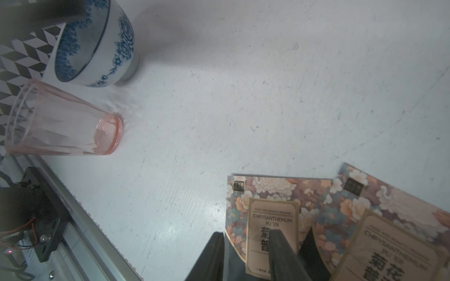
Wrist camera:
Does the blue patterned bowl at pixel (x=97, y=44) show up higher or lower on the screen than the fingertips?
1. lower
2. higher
2
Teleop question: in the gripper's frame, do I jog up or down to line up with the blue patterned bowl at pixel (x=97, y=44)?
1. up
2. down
1
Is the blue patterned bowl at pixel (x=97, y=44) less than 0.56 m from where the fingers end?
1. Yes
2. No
1
